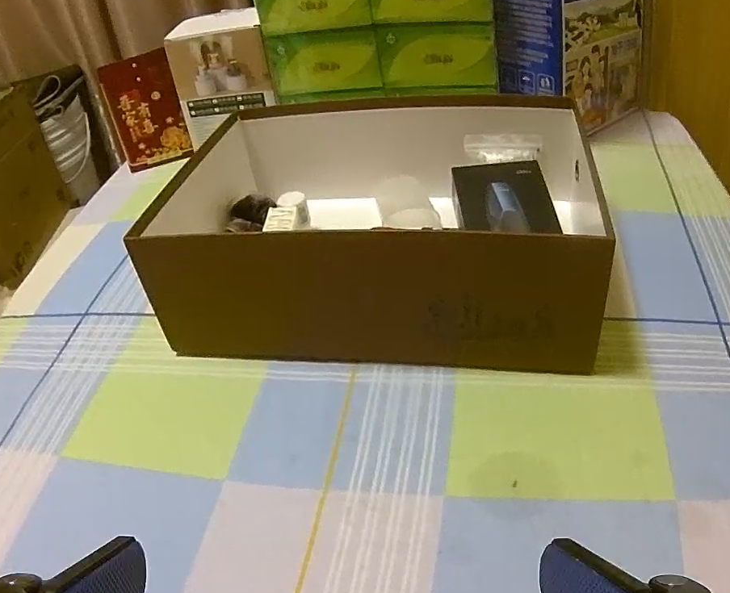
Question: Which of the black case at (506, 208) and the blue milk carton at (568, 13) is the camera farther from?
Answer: blue milk carton

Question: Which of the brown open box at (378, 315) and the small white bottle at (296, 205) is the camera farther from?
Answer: small white bottle

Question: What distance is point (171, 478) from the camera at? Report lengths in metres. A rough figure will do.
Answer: 0.38

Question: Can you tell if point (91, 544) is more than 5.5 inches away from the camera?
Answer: yes

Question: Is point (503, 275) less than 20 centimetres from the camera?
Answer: no

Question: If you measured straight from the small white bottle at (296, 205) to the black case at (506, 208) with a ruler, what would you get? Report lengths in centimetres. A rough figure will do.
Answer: 19

